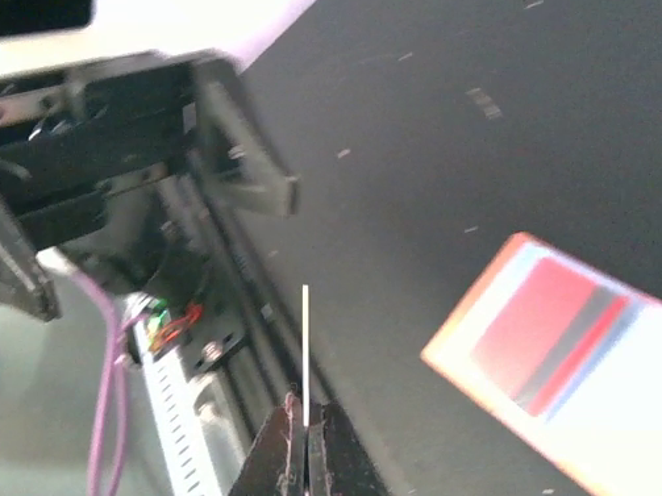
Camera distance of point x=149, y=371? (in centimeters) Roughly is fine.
About 48 cm
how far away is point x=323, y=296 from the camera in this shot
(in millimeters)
About 418 mm
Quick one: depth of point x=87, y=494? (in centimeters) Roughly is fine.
About 45 cm
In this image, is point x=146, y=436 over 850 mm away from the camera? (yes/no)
No
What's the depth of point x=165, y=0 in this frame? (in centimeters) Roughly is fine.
About 62 cm
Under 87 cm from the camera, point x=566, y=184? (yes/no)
Yes
